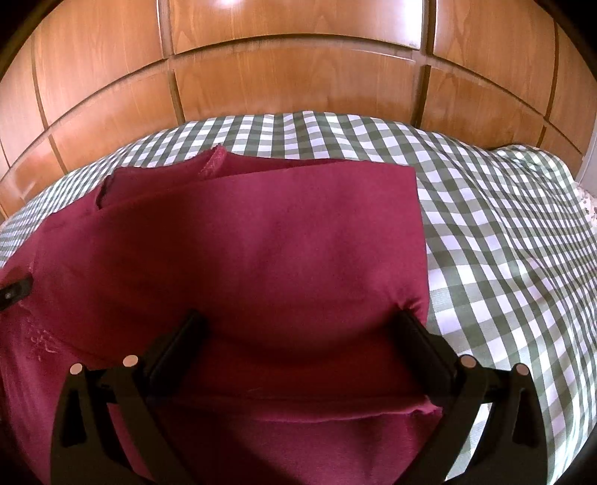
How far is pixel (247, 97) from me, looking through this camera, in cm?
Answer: It's 28.6 cm away.
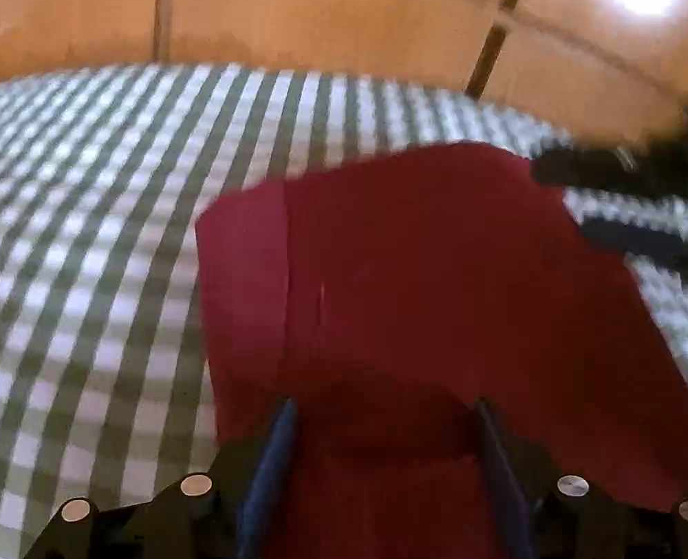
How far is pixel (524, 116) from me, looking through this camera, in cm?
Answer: It's 47.1 cm away.
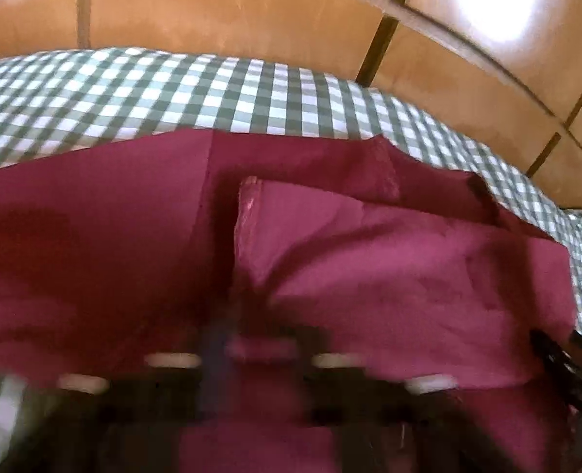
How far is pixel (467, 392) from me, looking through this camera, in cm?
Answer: It's 12.9 cm away.
